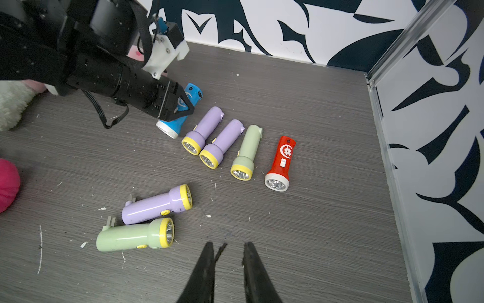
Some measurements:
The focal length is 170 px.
**Question:** State the lateral offset of the loose green flashlight @ (133,237) with respect to the gripper tips.
**Answer:** 6.6 in to the left, approximately.

**Question:** how far ahead along the gripper direction is the loose green flashlight @ (133,237)
**Answer:** That'd be 5.2 in.

**Question:** What distance separates the loose lilac flashlight @ (156,206) from the camera?
**Answer:** About 12.0 in.

**Question:** Give me the side offset to the loose lilac flashlight @ (156,206), measured from the fingertips.
**Answer:** 5.5 in to the left.

